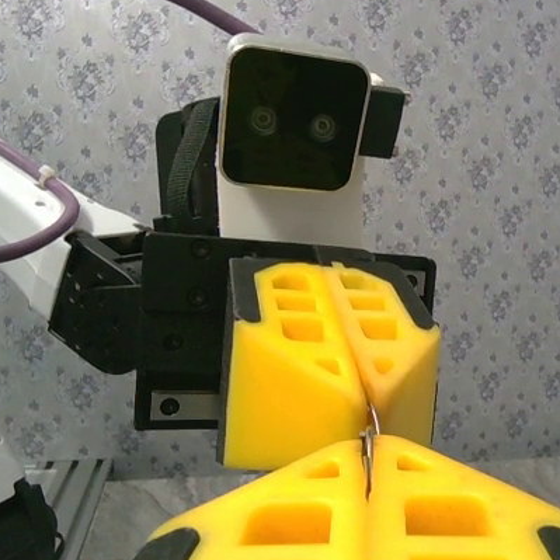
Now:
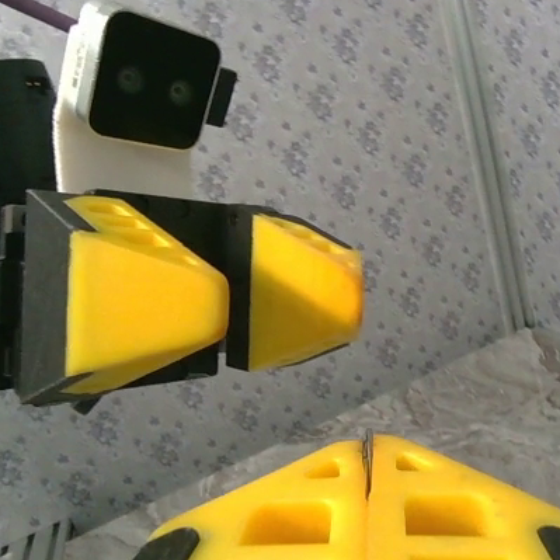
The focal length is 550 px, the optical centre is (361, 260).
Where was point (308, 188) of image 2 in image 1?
[439, 245]
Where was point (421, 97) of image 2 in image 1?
out of view
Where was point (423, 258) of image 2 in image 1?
[516, 350]
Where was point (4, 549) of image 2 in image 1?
[50, 464]
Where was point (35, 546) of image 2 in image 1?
[77, 473]
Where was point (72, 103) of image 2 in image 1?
moved
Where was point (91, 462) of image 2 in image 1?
hidden
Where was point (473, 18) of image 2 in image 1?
out of view
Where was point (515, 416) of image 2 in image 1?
out of view
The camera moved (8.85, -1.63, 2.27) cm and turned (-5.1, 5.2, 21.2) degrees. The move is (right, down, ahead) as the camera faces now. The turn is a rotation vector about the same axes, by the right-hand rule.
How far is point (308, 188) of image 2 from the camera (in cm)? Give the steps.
Match in image 1: (439, 245)
Lens distortion: small
With the camera's turn undone = (439, 245) rotated by (5.1, -5.2, -21.2) degrees = (370, 179)
Shift in x = 370 − 308 = 62 px
Pixels from centre = 370 − 361 = 9 px
Depth = (focal length × move right − pixels from centre × move ahead) ÷ shift = (550 × 8.85 − 9 × 2.27) ÷ 62 = (4867.5 − 20.43) ÷ 62 = 4847.07 ÷ 62 = 78.2 cm
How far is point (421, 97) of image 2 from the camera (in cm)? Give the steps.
Match in image 1: out of view, so can't triangulate
Estimated depth ≈ 82.1 cm
